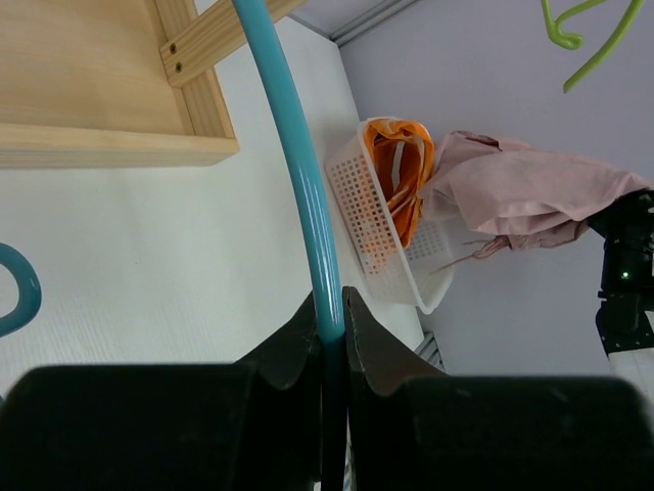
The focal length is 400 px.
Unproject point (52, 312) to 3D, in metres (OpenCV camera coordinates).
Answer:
(-0.221, 0.052, 0.312)

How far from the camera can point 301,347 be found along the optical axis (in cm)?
9.0

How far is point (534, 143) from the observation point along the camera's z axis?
2.566 ft

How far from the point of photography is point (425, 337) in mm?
927

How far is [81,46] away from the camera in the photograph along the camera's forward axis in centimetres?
38.1

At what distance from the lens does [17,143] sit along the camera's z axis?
27.4cm

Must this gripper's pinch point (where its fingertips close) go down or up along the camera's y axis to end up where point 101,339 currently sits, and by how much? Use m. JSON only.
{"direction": "down", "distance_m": 0.060}

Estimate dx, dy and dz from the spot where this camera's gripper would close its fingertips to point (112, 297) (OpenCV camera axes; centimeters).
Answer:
(-19.6, 2.6, 20.4)

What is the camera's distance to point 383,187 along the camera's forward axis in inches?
26.96

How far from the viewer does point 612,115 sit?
0.713 m

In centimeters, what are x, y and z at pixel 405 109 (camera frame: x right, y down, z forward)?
(16.5, -30.8, 90.3)

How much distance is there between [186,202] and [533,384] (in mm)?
456

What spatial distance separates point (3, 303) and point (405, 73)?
0.841 metres

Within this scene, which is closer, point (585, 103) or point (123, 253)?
point (123, 253)

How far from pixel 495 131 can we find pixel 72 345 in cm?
80.1

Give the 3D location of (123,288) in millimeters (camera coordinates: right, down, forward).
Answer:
(-191, 39, 363)

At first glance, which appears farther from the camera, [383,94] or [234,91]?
[383,94]

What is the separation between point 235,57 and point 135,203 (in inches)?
12.12

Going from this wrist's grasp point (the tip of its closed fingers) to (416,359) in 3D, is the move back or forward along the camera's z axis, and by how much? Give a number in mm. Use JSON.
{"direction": "back", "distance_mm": 66}

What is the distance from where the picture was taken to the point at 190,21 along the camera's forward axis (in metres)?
0.450

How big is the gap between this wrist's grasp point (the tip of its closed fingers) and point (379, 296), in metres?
0.600

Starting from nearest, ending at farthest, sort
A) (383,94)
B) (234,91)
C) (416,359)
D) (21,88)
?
(416,359) → (21,88) → (234,91) → (383,94)

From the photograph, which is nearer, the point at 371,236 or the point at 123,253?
the point at 123,253

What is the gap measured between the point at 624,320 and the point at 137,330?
0.573 metres

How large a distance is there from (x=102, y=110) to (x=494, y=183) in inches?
19.78

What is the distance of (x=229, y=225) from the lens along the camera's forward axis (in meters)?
0.492

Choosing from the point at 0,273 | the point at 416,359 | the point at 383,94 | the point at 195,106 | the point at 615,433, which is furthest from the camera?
the point at 383,94
